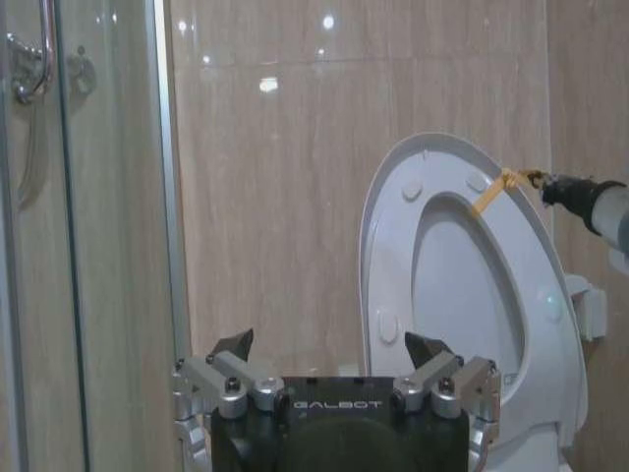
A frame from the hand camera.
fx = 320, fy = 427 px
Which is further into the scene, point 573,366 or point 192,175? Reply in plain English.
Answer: Point 192,175.
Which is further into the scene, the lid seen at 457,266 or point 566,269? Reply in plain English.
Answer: Point 566,269.
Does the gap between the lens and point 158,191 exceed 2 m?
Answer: No.
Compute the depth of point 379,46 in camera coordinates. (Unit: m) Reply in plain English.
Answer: 0.886 m, roughly.
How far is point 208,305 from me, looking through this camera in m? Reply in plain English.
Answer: Roughly 0.863 m.
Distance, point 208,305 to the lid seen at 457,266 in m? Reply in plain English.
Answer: Somewhere around 0.627 m.
